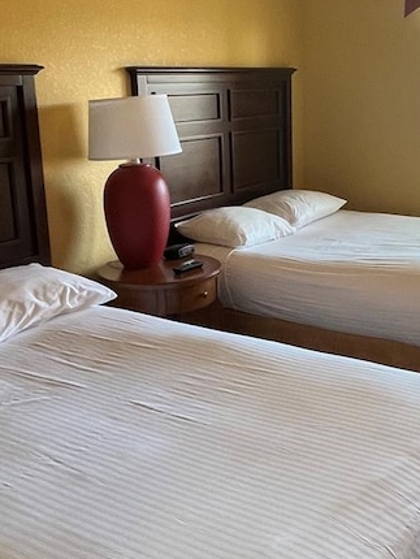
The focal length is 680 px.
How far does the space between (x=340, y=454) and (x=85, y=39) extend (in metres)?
2.18

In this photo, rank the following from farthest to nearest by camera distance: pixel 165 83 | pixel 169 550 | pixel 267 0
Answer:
pixel 267 0 > pixel 165 83 > pixel 169 550

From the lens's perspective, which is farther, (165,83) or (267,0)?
(267,0)

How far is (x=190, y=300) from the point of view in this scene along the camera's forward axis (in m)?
2.83

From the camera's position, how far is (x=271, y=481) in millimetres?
1428

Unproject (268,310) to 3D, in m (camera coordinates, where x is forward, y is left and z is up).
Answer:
(3.08, -0.27, -0.14)

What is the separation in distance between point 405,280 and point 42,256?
1.49 m

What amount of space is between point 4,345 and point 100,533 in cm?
110

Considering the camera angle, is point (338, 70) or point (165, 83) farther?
point (338, 70)

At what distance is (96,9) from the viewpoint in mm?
2981

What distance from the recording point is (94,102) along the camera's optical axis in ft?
9.25

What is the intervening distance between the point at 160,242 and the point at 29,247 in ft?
1.71

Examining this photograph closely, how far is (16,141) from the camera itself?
2708 millimetres

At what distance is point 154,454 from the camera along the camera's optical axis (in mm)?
1572

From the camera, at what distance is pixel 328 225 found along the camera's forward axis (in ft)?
12.2

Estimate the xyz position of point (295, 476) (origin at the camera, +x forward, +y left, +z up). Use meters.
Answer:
(1.44, -0.18, -0.41)

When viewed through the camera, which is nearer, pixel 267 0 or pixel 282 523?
pixel 282 523

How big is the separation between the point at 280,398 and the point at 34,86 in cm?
169

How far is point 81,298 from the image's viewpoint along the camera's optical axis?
2.54 m

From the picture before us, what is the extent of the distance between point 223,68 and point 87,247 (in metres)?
1.25

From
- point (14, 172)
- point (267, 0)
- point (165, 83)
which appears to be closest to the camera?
point (14, 172)

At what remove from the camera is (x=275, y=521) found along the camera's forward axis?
4.26 feet

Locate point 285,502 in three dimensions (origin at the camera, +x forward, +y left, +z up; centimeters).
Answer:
(136, -15, -44)
